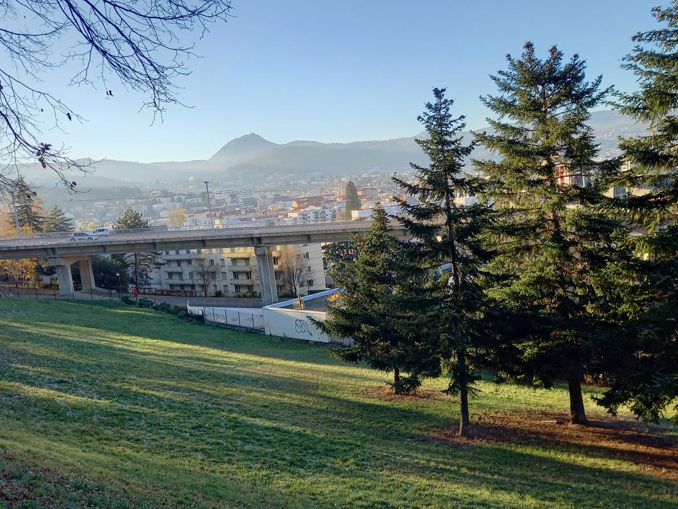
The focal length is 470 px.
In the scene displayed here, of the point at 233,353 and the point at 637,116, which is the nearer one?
the point at 637,116

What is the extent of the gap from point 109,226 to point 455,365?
2873 inches

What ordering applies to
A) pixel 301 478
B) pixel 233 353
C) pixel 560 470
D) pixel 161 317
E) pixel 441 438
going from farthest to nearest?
pixel 161 317 → pixel 233 353 → pixel 441 438 → pixel 560 470 → pixel 301 478

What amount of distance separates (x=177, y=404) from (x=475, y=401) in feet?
38.2

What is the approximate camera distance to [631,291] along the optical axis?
39.1 feet

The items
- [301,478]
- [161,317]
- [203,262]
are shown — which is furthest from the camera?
[203,262]

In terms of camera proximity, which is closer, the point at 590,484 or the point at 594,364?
the point at 590,484

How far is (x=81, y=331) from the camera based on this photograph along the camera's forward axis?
2824 cm

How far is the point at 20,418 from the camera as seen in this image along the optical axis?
11174mm

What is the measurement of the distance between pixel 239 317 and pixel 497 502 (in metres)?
32.3

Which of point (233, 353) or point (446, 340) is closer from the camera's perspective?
point (446, 340)

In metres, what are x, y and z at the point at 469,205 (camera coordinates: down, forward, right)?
(-1.46, 14.18, 3.93)

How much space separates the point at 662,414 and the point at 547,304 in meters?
4.31

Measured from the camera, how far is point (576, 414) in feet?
52.4

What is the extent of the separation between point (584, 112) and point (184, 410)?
1529 cm

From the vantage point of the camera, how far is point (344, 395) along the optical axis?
19296 millimetres

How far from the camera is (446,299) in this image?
46.8 feet

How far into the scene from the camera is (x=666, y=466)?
12277 millimetres

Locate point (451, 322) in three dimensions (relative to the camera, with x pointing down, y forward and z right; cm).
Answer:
(195, 1337, 322)

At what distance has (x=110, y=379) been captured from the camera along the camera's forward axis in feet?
54.7

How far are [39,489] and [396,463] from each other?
7857 millimetres

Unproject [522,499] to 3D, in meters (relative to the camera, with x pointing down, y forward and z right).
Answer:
(5.20, 9.92, 3.90)

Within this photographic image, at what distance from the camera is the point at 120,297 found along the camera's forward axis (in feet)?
158
